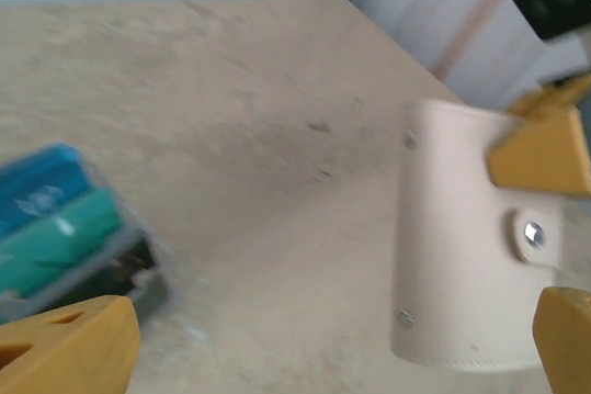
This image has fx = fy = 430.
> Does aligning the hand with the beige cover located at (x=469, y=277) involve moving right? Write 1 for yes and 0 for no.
1
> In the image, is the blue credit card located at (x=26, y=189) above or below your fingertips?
above
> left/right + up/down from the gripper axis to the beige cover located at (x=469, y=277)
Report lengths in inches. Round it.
right by 2 in and down by 2 in
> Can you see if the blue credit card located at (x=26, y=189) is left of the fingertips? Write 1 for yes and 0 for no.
1
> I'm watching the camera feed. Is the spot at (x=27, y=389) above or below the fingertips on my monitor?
below
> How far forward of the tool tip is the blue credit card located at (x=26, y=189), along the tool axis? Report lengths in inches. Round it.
6 in
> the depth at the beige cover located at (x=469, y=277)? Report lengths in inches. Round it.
7 in
